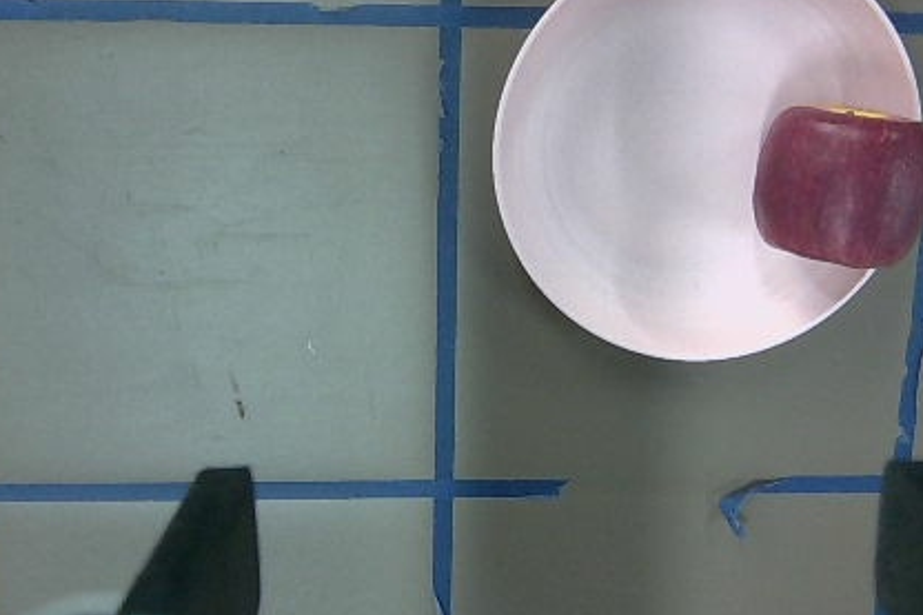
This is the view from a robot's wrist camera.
- In this wrist-cam shot, is the apple on the left or the right side of the fingers?
- Measured against the claw, the apple lies right.
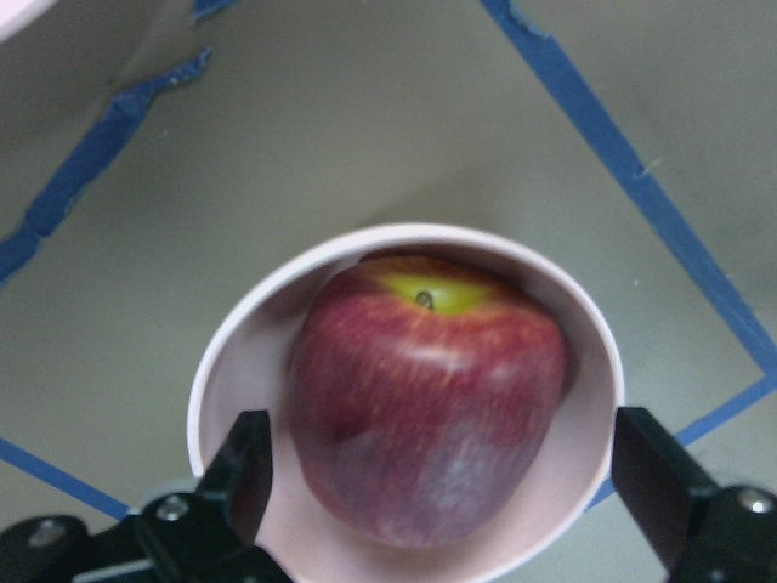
- In this wrist-cam shot, is the bowl at [240, 373] on the left or the right side of the fingers?
- Measured against the claw, the bowl at [240, 373] lies left.
